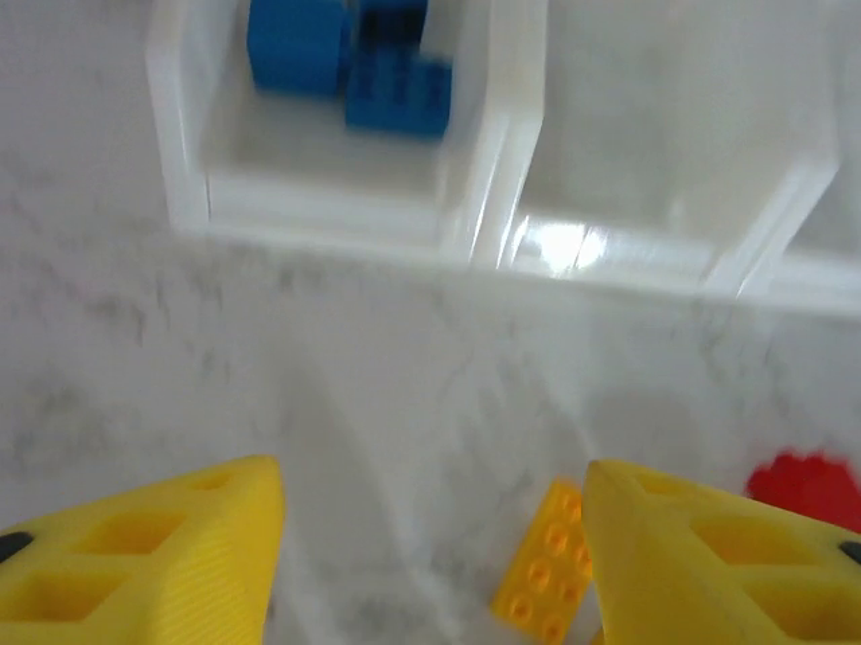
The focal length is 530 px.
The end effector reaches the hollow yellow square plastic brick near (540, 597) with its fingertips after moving 44 mm to the right, 135 mm down and 65 mm forward.
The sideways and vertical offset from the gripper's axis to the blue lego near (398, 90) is 18 mm to the left and 46 mm up.
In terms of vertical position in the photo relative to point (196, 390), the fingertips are further down.
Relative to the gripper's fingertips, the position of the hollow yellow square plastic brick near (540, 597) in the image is lower.
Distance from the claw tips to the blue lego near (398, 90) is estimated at 199 mm.
